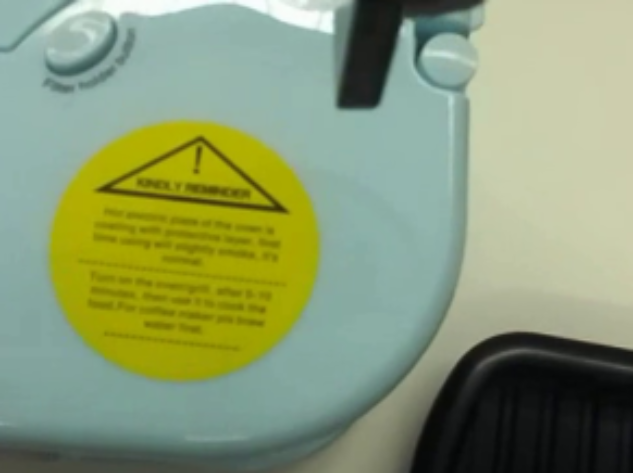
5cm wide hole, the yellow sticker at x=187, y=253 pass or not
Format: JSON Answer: {"value": false}
